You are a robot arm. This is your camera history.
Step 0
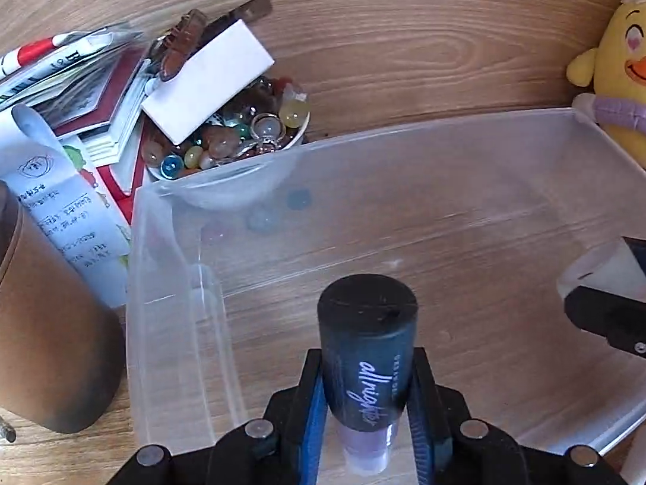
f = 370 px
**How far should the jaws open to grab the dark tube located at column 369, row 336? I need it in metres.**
0.024 m

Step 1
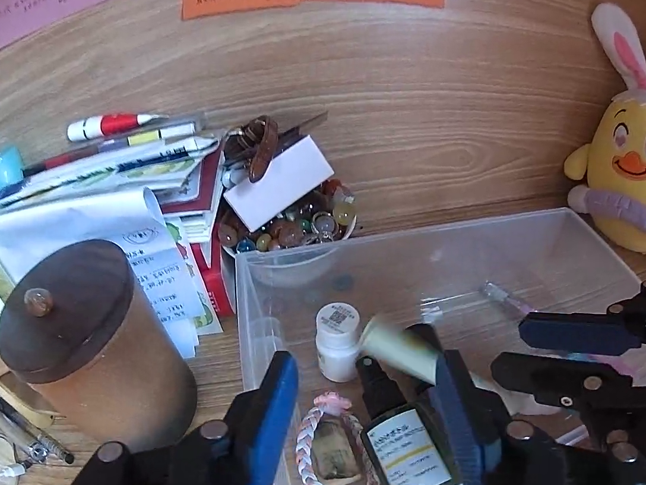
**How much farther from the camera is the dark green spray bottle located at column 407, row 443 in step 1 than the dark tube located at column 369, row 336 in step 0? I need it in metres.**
0.075 m

